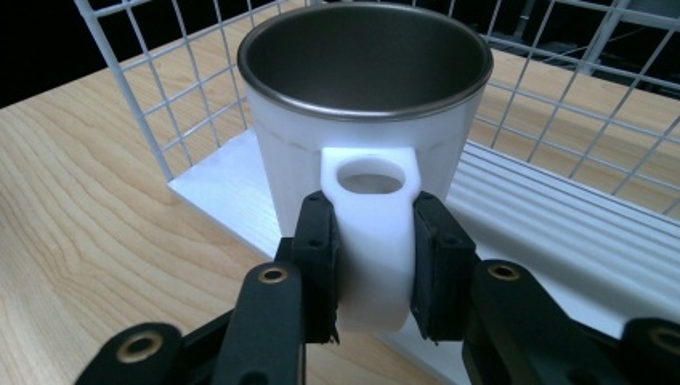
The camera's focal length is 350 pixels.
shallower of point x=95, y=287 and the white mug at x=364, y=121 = The white mug at x=364, y=121.
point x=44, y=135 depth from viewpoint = 0.281 m.
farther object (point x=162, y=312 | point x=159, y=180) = Point x=159, y=180.
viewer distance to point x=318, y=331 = 0.074 m.
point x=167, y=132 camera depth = 0.281 m.
